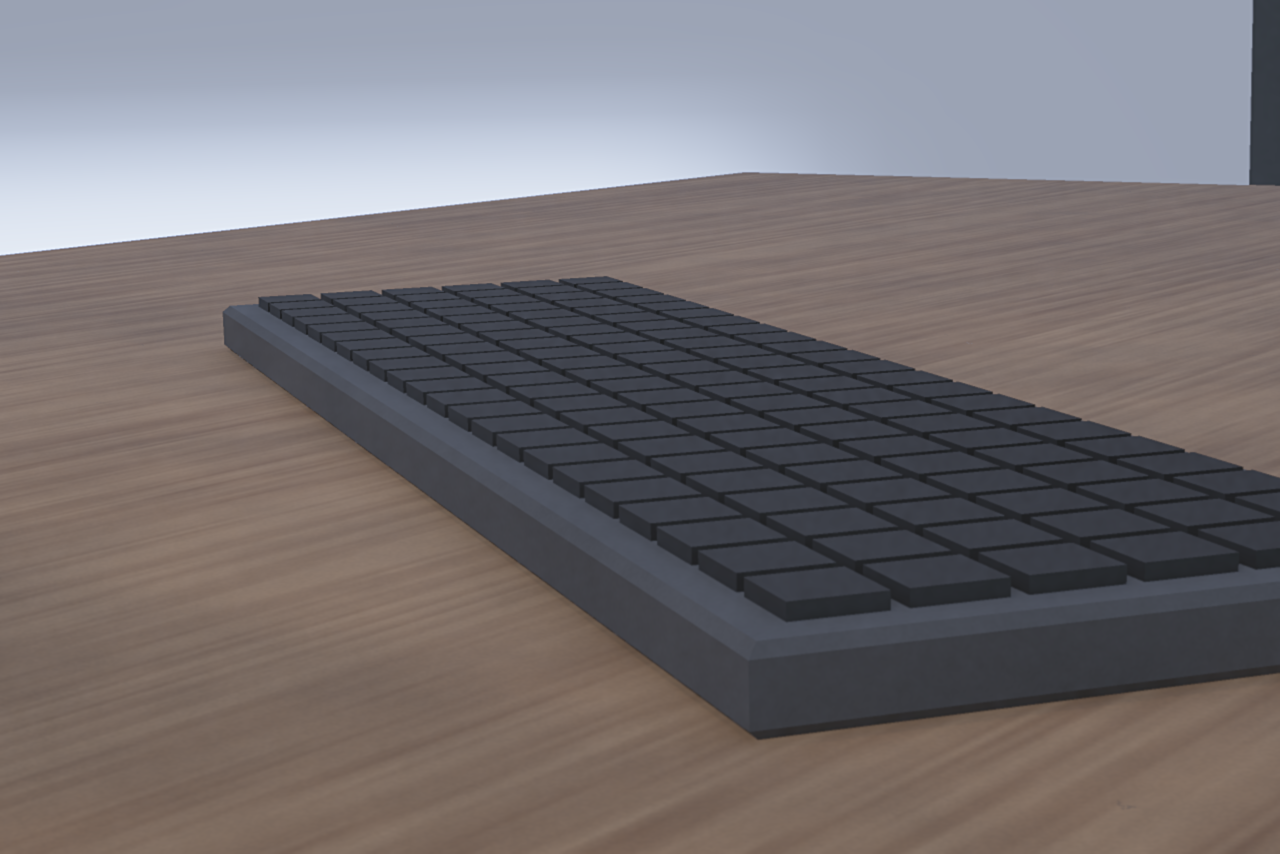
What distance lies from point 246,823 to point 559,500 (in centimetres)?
13.3

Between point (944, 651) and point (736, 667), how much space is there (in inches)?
1.16

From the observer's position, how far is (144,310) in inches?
32.88

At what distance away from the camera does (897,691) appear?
328 millimetres

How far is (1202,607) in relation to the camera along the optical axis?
1.122ft

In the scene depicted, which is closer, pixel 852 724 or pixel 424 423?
pixel 852 724

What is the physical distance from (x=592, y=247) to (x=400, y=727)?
703 mm

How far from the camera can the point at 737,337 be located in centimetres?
60.4

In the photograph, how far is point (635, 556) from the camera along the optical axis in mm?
374

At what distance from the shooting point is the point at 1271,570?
35.5cm

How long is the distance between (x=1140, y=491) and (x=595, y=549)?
0.093 meters

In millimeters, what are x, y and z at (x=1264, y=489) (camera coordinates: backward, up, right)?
(-399, -11, 105)

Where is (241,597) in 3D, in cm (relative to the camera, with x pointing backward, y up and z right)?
(-41.2, -3.0, -6.9)

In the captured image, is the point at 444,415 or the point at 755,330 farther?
the point at 755,330

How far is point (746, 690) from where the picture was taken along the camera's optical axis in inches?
12.64

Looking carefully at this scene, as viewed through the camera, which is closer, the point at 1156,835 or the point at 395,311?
the point at 1156,835

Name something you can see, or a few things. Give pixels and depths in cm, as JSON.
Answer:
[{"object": "keyboard", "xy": [792, 501], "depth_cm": 39.8}]

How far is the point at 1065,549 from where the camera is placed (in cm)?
35.8
